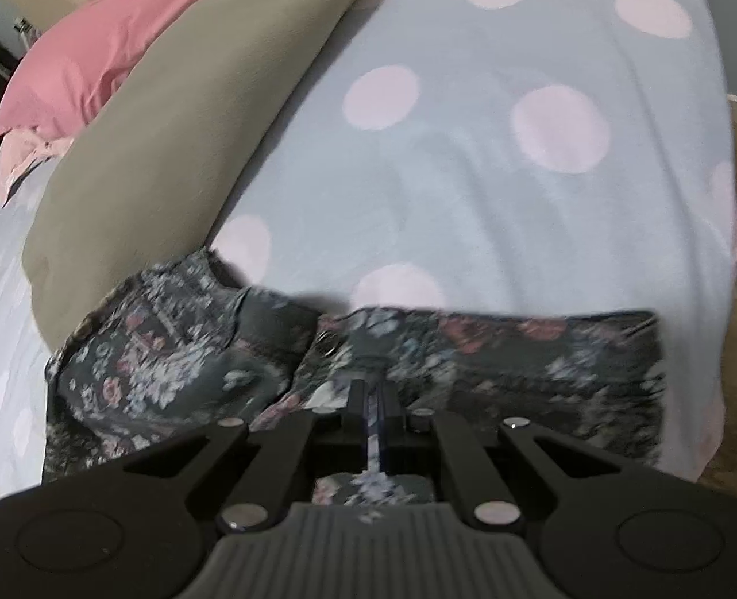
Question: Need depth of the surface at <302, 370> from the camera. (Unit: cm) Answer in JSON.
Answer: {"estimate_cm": 23.9}

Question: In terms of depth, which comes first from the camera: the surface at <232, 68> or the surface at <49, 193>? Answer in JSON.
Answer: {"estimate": "surface at <232, 68>"}

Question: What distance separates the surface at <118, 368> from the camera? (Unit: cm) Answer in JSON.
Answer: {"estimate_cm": 26.3}

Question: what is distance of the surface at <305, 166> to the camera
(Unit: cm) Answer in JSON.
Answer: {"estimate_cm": 32.9}

